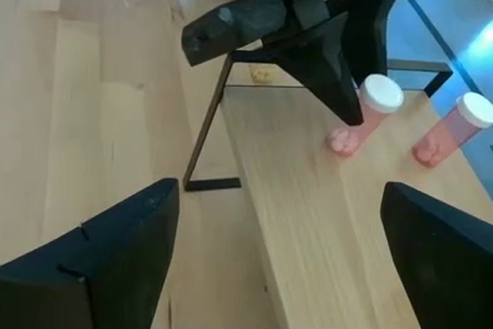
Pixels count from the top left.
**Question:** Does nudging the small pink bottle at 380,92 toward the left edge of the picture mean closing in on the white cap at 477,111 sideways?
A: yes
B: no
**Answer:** B

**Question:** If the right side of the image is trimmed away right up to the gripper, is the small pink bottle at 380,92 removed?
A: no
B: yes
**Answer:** B

